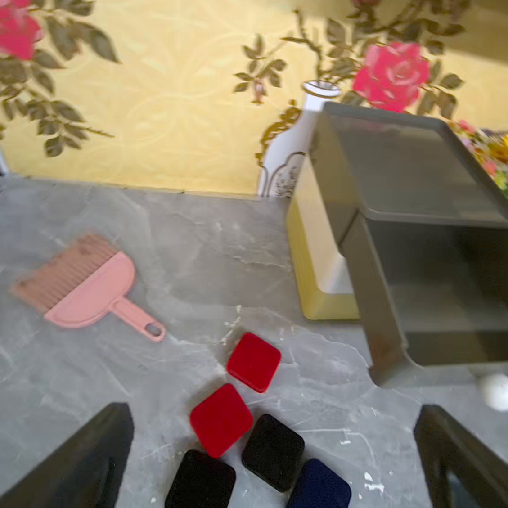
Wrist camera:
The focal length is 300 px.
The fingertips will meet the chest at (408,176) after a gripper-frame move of 164 mm to the right, 1 mm up and 290 mm forward.
